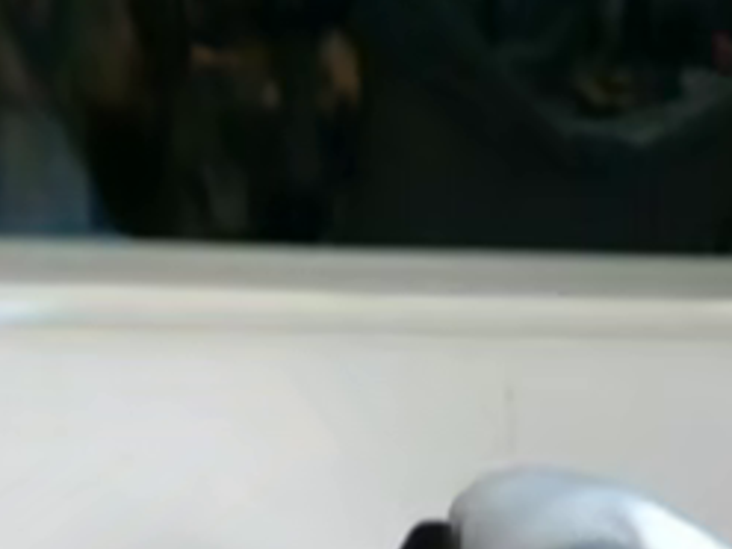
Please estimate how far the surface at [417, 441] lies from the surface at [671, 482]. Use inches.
5.6 in
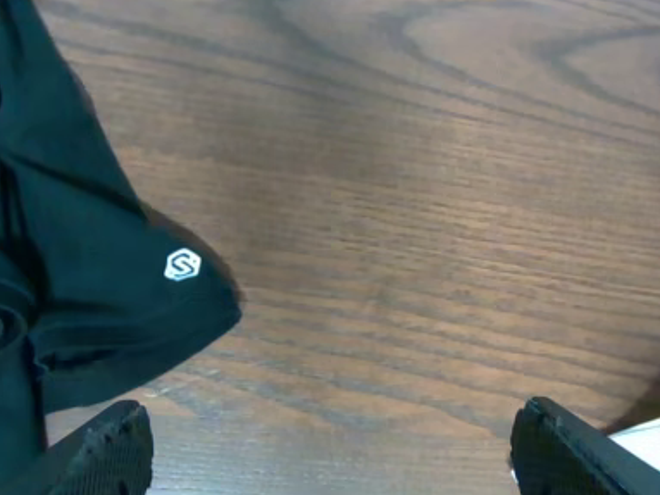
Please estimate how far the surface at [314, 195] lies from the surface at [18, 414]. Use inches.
7.4 in
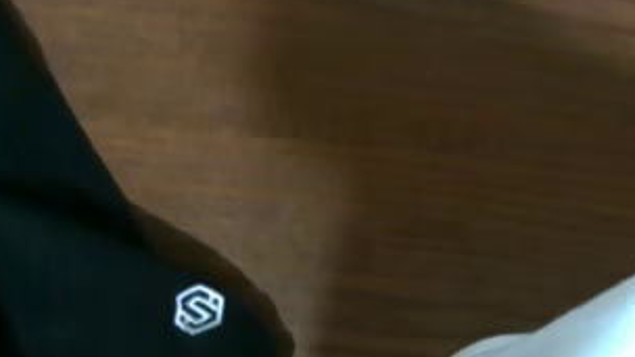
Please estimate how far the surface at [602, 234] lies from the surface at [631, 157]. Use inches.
1.3 in
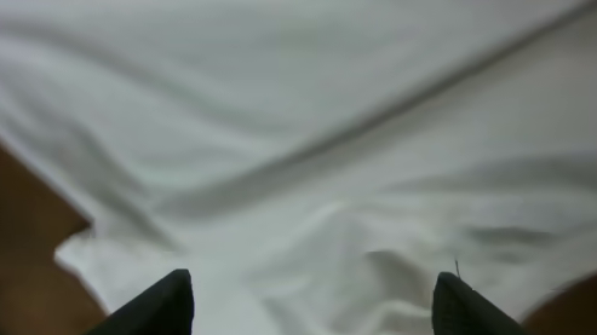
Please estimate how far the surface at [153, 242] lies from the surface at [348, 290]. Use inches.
5.9 in
